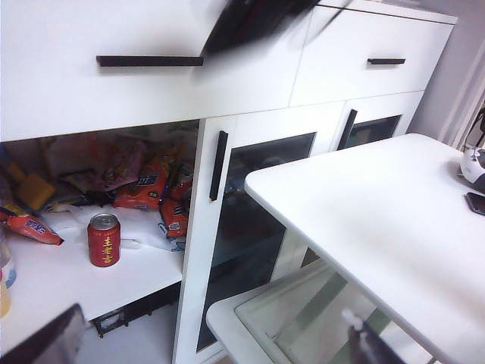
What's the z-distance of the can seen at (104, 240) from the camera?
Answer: 29.0in
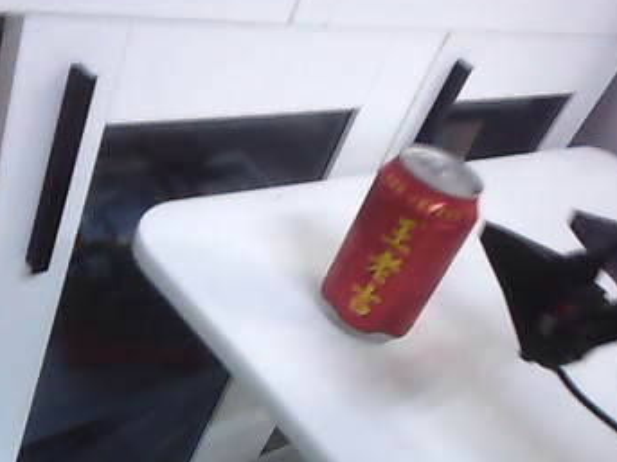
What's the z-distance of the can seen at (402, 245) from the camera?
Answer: 18.5in
